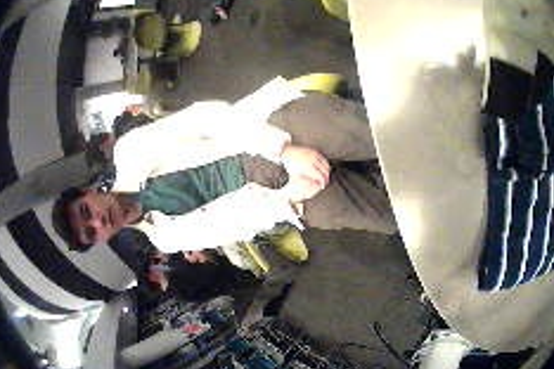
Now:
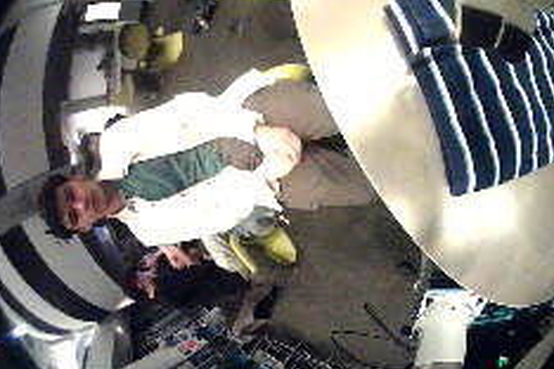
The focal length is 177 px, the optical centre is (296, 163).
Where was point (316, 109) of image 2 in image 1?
[349, 132]
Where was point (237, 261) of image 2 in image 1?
[251, 260]
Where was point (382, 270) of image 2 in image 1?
[390, 279]
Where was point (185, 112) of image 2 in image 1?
[206, 123]
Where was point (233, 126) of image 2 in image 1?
[257, 143]
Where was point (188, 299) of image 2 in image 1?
[200, 295]
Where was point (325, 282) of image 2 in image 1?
[333, 283]
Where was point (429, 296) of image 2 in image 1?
[434, 334]
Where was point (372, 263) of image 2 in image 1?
[382, 272]
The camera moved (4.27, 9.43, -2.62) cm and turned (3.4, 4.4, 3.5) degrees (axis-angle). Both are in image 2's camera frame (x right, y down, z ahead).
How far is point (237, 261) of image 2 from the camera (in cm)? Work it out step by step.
Same point in image 1: (251, 260)
Lens distortion: too large to triangulate
Depth by eye ≈ 105.3 cm
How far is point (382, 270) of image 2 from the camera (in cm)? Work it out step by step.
Same point in image 1: (390, 279)
Lens distortion: too large to triangulate
Depth by eye ≈ 106.2 cm
